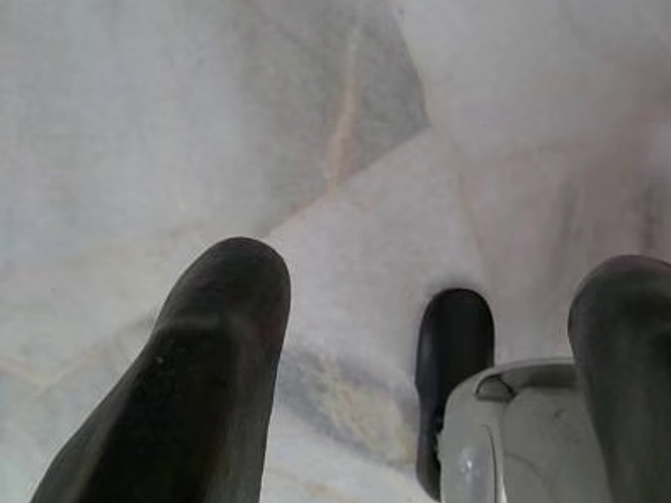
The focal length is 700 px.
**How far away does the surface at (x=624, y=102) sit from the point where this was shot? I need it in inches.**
It's about 25.1 in away.

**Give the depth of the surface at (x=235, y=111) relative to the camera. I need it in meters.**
0.649 m.

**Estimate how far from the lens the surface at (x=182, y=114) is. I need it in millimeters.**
I'd say 651 mm.

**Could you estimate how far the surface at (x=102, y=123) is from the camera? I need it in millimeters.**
654 mm or so.

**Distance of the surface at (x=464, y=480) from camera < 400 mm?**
Yep.

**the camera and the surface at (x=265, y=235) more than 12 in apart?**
Yep.

